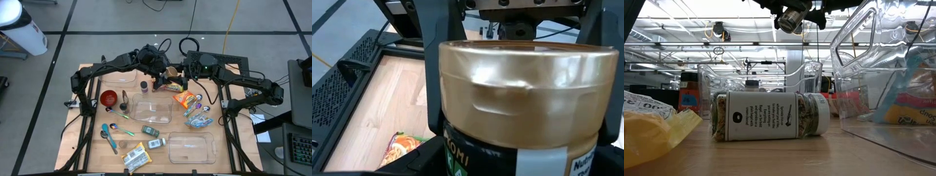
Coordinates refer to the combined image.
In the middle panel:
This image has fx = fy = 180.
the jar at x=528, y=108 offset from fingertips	0 centimeters right, 4 centimeters up, 5 centimeters back
